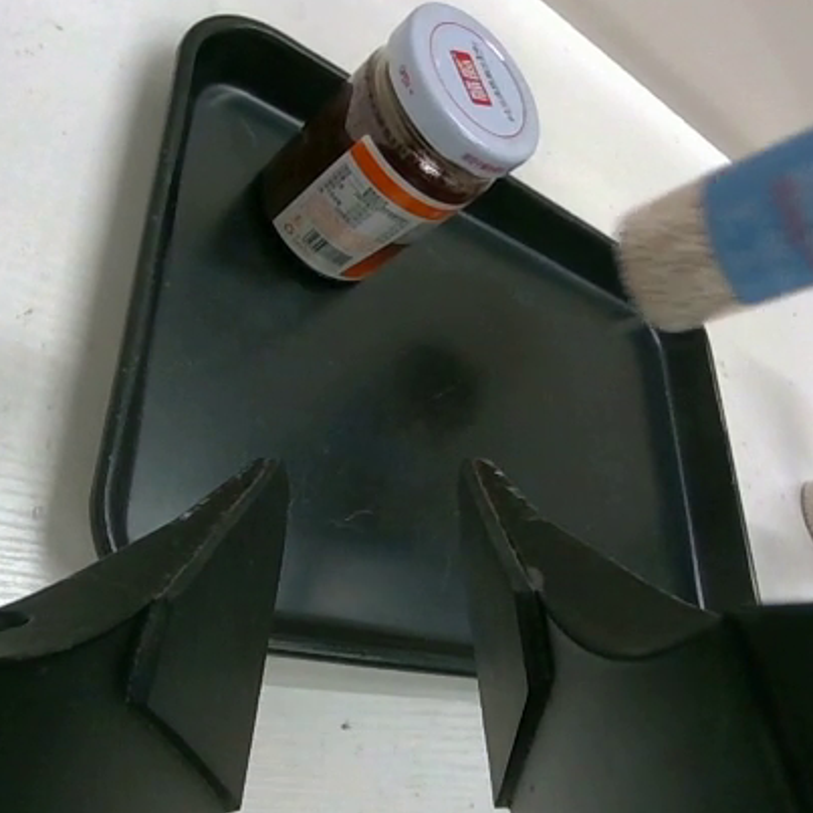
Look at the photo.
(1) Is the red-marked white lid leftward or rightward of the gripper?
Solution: right
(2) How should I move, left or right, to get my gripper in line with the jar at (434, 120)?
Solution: right
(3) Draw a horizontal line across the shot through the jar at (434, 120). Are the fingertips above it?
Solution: no
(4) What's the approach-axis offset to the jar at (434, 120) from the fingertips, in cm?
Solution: 13.8 centimeters
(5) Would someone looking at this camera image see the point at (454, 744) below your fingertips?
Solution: yes
